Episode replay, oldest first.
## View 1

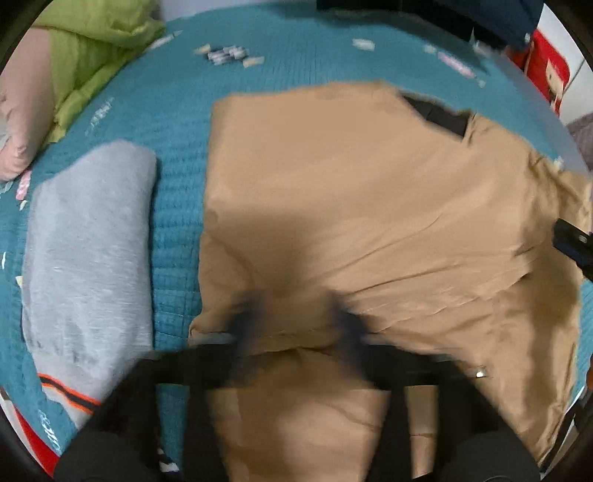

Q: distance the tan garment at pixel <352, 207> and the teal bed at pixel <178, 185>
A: 15.4cm.
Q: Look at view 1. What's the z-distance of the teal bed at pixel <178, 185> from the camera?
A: 18.5cm.
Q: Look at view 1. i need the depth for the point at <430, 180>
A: 16.4cm.
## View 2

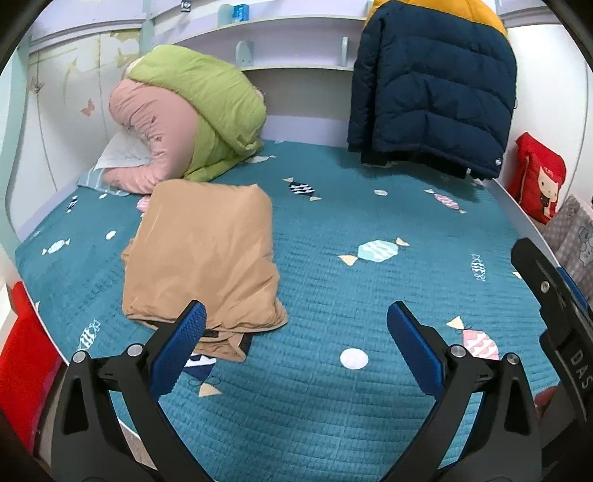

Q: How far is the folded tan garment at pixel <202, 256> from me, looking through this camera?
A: 31.9cm.
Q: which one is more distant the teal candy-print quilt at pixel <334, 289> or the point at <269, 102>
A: The point at <269, 102>.
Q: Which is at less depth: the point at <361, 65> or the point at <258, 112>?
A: The point at <361, 65>.
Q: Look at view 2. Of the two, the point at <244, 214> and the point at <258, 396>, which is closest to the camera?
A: The point at <258, 396>.
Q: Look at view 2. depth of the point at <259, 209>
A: 37.4cm.
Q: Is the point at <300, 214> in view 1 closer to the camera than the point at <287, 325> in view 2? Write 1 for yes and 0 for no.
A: 1
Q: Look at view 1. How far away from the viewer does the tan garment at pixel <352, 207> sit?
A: 15.6cm.
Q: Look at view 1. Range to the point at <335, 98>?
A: 19.0cm.
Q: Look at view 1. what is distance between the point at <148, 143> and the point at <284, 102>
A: 16.1cm.
